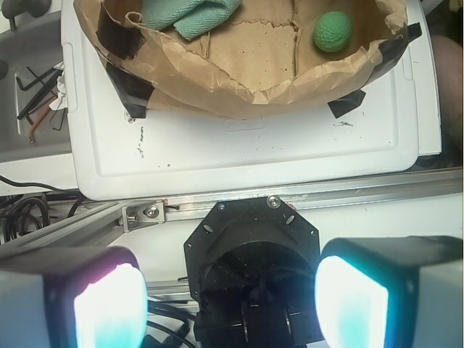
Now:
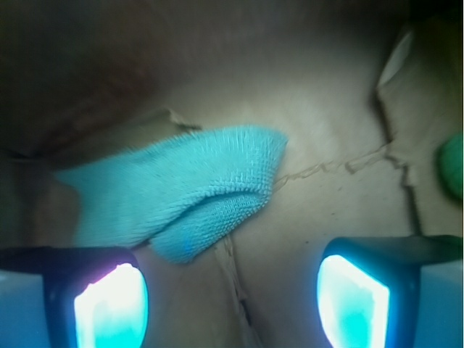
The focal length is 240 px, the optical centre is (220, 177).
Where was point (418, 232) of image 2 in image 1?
[293, 60]
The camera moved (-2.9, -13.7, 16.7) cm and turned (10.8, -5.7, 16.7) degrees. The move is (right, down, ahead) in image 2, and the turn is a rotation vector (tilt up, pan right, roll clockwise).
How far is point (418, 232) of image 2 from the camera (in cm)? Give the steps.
Match in image 1: (293, 60)
Lens distortion: too large to triangulate
Estimated depth ≈ 12.2 cm
